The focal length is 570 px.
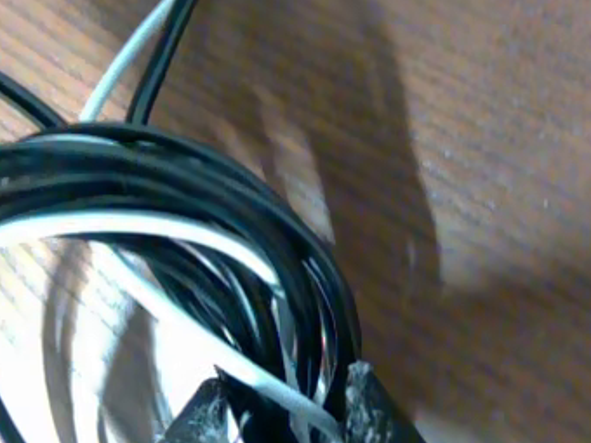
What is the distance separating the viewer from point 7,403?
14.2 centimetres

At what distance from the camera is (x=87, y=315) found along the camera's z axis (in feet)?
0.440

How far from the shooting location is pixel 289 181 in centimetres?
11.7

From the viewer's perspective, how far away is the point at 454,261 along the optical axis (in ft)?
0.346

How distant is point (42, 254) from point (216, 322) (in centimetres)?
6.6

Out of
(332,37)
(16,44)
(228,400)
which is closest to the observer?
(228,400)

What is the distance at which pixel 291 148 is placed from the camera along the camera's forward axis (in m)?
0.117

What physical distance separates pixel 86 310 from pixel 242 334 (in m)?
0.056

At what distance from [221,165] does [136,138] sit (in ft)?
0.048

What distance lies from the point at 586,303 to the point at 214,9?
0.308 ft

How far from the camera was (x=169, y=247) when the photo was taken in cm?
9.6

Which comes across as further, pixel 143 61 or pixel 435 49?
pixel 143 61

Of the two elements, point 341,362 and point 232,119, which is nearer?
point 341,362

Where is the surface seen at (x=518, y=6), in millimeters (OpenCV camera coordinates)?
(40, -39, 102)

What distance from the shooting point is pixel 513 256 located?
0.102 meters

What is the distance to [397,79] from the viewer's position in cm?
11.0

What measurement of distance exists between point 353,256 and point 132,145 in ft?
0.157

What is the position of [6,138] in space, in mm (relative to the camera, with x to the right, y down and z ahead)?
(-75, -22, 143)

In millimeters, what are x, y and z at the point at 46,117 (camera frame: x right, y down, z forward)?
(-61, -26, 136)

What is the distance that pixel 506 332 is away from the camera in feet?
0.336

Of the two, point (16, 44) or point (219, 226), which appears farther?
point (16, 44)

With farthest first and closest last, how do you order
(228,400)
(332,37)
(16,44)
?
(16,44)
(332,37)
(228,400)

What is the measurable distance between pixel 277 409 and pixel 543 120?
0.221 ft
